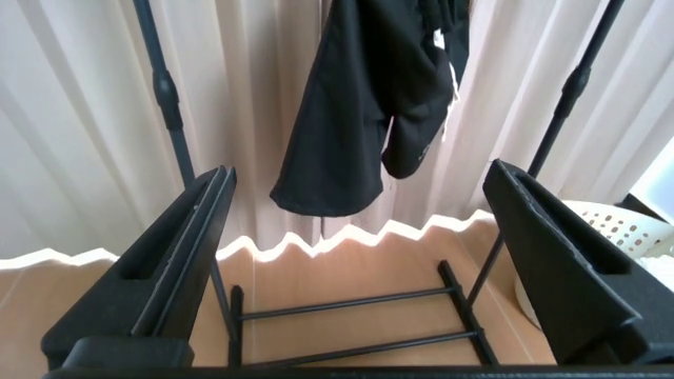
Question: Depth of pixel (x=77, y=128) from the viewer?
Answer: about 947 mm

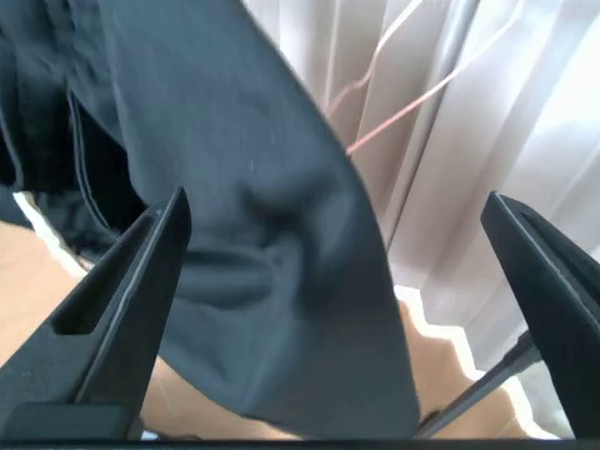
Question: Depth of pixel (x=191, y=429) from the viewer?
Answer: about 1125 mm

